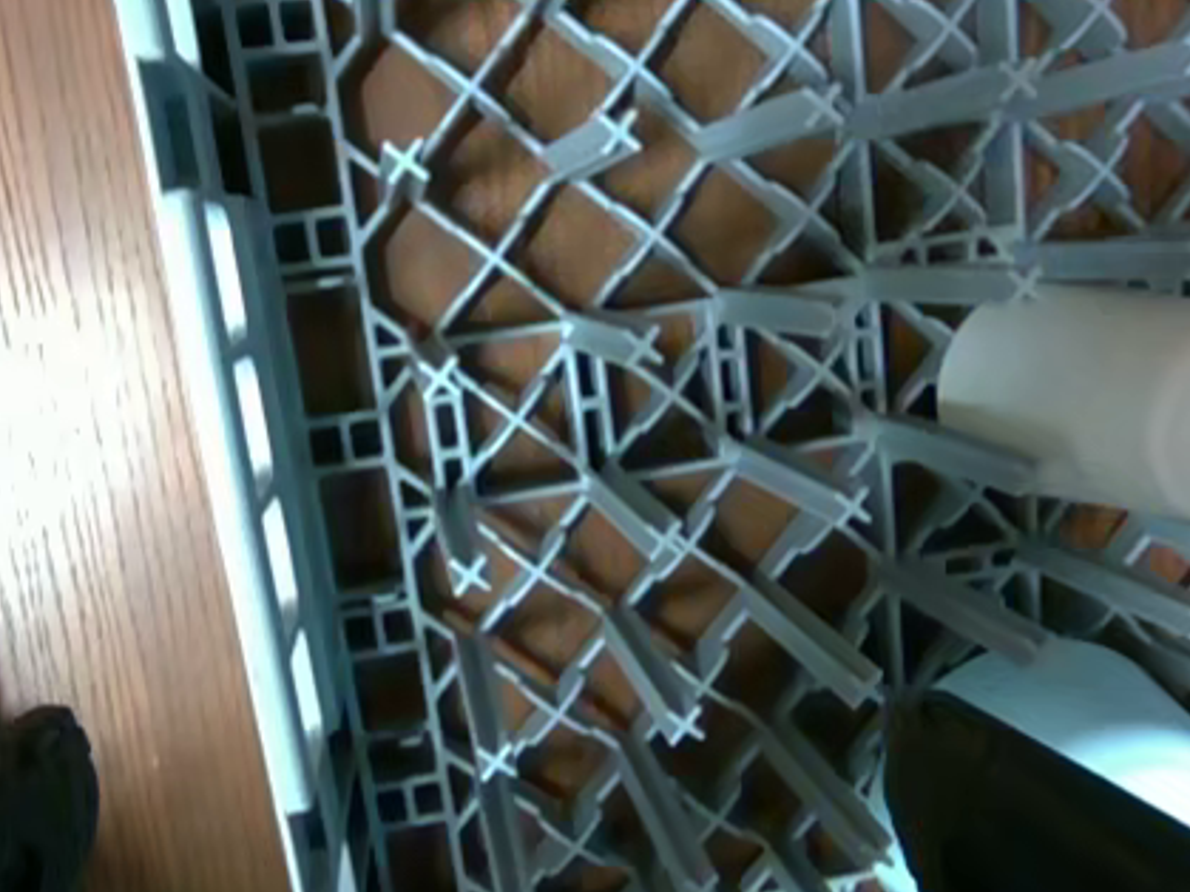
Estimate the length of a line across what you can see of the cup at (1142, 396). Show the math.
True size ≈ 6.2 cm
Edge pixels: (1124, 509), (1159, 296)
Size in pixels = √((1159 - 1124)² + (509 - 296)²) = 216 px
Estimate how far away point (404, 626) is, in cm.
32.7
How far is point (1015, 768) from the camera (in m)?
0.07
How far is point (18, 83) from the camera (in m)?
0.30
